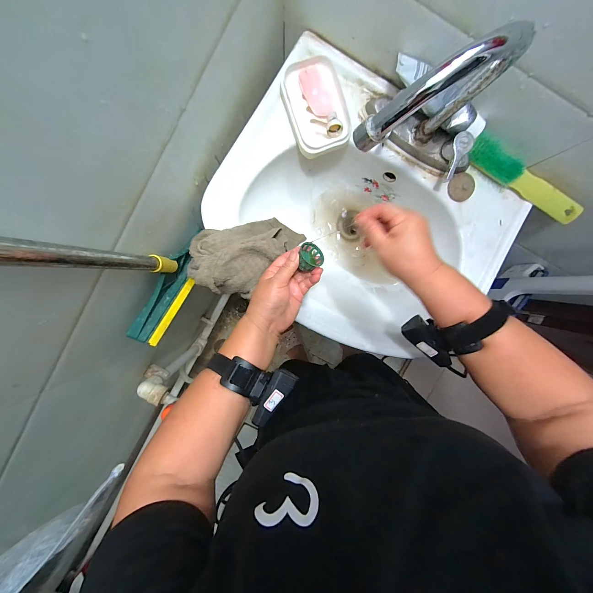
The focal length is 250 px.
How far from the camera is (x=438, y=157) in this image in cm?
39.2

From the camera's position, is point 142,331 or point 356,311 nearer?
point 142,331

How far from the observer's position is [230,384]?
0.948 ft

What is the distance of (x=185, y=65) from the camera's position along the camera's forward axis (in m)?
0.246

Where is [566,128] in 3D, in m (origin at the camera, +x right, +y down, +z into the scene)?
(0.344, -0.214, 0.324)

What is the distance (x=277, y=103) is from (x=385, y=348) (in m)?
0.428

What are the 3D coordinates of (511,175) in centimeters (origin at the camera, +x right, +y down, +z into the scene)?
(33.6, -19.0, 39.9)

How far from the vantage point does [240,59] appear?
1.103 ft

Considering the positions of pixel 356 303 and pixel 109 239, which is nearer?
pixel 109 239

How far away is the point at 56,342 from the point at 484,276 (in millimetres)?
614

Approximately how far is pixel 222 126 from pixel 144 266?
233 millimetres

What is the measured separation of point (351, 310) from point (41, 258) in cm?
40.8

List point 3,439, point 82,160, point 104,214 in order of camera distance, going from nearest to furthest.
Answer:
point 82,160
point 104,214
point 3,439

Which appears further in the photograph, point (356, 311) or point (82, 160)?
point (356, 311)

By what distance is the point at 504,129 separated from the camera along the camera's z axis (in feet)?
1.197

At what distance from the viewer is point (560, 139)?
13.44 inches

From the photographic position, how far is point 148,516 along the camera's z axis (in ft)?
0.688

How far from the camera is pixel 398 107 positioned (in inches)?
8.04

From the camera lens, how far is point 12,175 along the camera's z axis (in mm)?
178

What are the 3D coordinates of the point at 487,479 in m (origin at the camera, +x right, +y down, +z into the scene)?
(0.158, 0.151, 0.211)

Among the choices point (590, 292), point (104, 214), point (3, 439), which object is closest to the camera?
point (104, 214)

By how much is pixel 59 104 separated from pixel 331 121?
304 mm

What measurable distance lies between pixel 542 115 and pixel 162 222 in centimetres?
51.4
